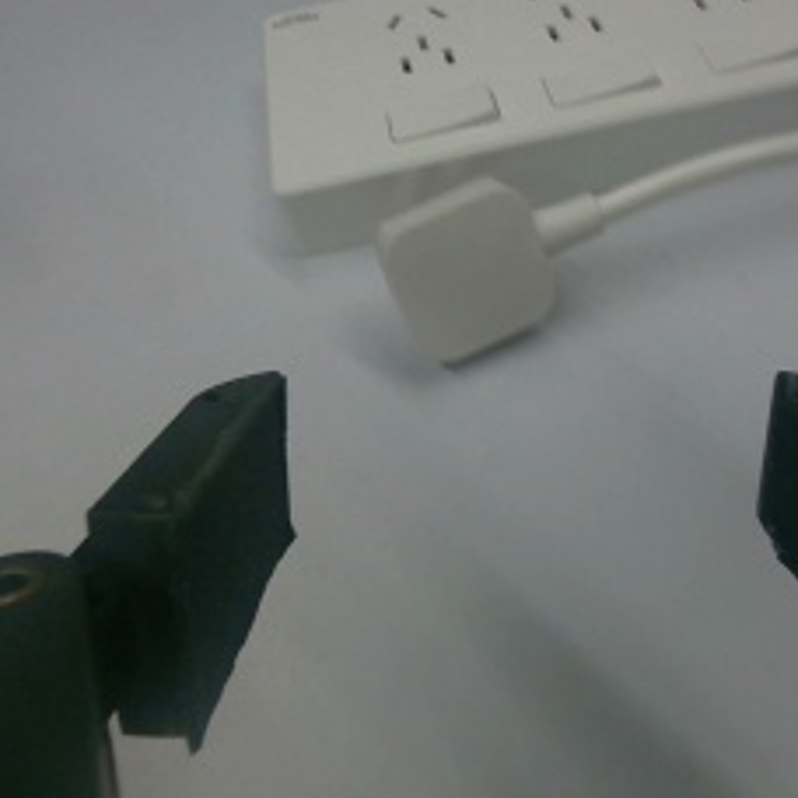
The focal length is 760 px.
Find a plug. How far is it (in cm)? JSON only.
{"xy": [460, 246], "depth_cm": 17.1}
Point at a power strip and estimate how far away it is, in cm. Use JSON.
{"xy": [547, 71], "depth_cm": 21.2}
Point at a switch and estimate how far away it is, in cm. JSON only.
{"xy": [449, 110], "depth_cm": 20.7}
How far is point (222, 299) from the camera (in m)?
0.213
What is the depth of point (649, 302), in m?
0.193
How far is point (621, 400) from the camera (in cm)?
17.8
